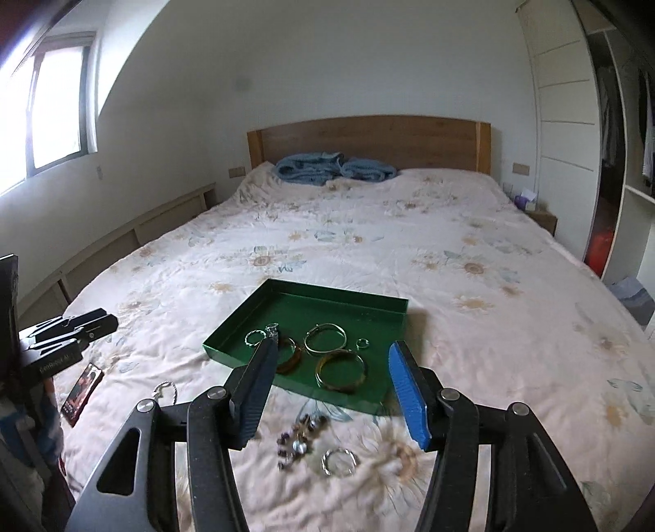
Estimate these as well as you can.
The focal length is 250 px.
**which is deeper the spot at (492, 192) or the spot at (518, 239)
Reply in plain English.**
That's the spot at (492, 192).

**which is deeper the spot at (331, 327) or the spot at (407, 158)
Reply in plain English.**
That's the spot at (407, 158).

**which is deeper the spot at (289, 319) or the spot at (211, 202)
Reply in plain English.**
That's the spot at (211, 202).

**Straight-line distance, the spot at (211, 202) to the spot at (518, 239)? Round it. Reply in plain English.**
Looks like 229 cm.

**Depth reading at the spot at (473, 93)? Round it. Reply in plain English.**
I'd estimate 126 cm.

